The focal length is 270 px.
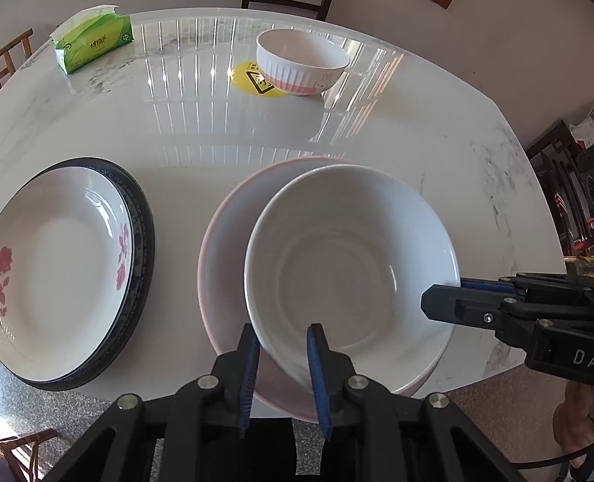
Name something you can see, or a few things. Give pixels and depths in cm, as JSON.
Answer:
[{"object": "pink plate", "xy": [225, 237], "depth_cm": 12.7}, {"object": "white bowl", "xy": [352, 259], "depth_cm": 16.8}, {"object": "worktop", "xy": [199, 133], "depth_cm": 24.8}]

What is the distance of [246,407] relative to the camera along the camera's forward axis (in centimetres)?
7.1

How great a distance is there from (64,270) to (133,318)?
9.0 centimetres

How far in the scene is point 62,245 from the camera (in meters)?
0.161

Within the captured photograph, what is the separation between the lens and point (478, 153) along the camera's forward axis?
1.266 feet

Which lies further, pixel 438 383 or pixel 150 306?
pixel 438 383

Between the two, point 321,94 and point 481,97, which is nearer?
point 321,94

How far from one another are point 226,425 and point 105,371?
0.157 meters

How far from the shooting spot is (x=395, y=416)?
59 millimetres

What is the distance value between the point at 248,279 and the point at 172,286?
110mm

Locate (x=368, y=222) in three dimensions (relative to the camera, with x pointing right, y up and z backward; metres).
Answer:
(0.045, 0.012, -0.162)

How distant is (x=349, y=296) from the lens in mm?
164

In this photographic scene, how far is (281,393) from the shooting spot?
4.33 inches

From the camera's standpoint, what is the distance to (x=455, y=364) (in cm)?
21.9

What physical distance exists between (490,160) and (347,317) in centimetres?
45.9

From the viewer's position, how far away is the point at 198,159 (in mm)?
235

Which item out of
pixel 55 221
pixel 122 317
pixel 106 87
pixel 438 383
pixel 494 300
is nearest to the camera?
pixel 494 300

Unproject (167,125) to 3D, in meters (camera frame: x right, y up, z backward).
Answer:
(-0.137, 0.127, -0.244)
